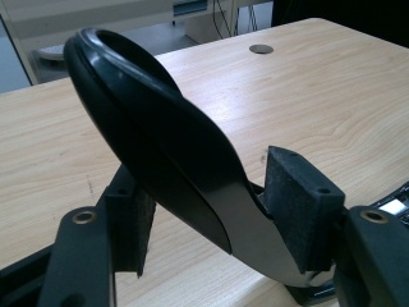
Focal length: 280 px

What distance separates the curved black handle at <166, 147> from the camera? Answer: About 6.4 centimetres.
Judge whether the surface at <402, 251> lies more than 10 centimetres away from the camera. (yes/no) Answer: No.
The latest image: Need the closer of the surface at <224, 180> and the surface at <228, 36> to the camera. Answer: The surface at <224, 180>.
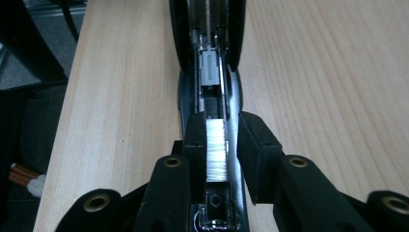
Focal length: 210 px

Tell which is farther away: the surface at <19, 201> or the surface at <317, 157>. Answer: The surface at <19, 201>.
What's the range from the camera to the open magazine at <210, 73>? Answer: About 14.4 centimetres.
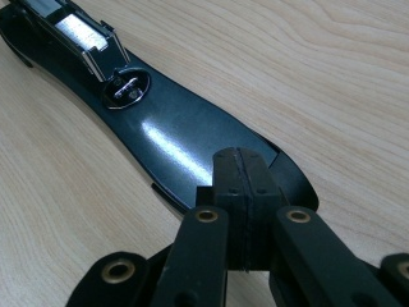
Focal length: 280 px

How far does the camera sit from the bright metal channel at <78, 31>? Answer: About 13.3 centimetres.
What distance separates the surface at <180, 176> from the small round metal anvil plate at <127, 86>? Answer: About 6.2 centimetres.
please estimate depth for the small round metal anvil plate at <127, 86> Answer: About 14.5 centimetres.
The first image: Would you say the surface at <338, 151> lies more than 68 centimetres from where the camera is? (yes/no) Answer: No.
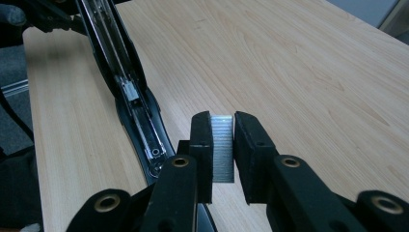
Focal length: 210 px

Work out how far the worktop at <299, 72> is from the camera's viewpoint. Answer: About 33.3 centimetres.
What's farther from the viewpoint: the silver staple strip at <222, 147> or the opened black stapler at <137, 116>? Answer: The opened black stapler.
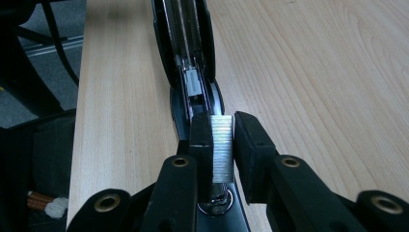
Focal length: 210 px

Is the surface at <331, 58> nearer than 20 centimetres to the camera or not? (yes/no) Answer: No.
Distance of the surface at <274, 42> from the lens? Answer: About 26.3 centimetres.
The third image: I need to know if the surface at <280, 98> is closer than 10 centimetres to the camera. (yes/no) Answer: No.
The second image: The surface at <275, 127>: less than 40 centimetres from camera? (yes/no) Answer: Yes.
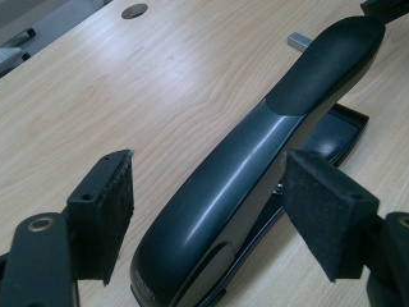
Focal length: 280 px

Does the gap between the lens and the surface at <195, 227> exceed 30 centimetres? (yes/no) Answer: No.
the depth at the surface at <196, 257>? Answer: About 15.0 centimetres.
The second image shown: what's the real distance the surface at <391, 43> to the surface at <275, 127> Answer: About 14.9 centimetres.
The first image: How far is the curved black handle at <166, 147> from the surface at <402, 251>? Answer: About 5.3 centimetres.
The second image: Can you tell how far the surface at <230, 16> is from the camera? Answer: About 13.9 centimetres.
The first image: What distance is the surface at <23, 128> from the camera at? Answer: About 37.7 centimetres.
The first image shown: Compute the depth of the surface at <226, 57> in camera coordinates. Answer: About 55.2 centimetres.
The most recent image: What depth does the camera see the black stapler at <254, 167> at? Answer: About 15.5 centimetres.
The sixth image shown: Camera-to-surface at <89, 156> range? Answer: About 29.9 centimetres.
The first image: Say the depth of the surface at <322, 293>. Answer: About 22.1 centimetres.
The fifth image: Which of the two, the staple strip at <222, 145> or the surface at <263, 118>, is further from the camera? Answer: The surface at <263, 118>.
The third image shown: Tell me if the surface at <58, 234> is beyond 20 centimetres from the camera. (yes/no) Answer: No.
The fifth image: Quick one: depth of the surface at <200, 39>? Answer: About 18.6 centimetres.
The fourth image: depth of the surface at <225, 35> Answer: About 39.1 centimetres.
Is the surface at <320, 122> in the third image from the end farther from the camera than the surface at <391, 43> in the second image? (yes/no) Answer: Yes.
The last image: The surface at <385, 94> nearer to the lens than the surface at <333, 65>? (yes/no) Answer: No.
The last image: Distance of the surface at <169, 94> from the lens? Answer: About 33.2 centimetres.
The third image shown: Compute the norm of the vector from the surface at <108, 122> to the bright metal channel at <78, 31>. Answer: About 4.5 centimetres.
